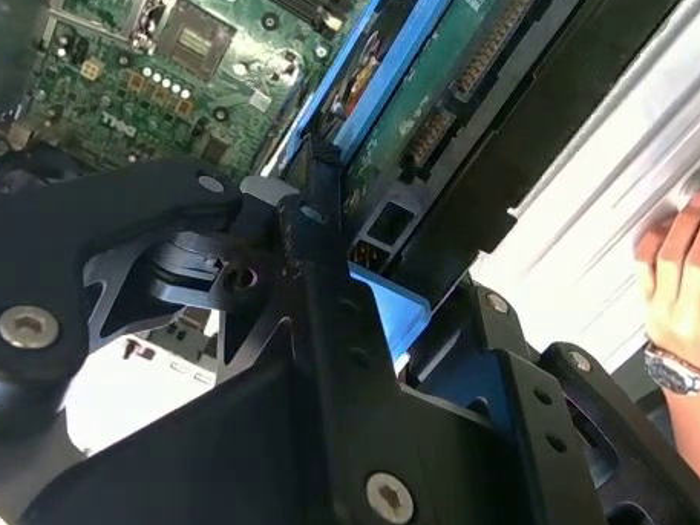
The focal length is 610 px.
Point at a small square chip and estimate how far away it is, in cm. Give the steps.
Pixel: (196, 39)
Edge pixels: (167, 23), (223, 56)
Size in the image = √((223 - 167)² + (56 - 23)²) = 65 px
True size ≈ 4.1 cm
Distance from the camera = focal length · true size / size in the image = 610 · 4.1 / 65 = 38.5 cm
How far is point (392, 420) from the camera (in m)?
0.077
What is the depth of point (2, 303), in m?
0.071
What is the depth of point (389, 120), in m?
0.138
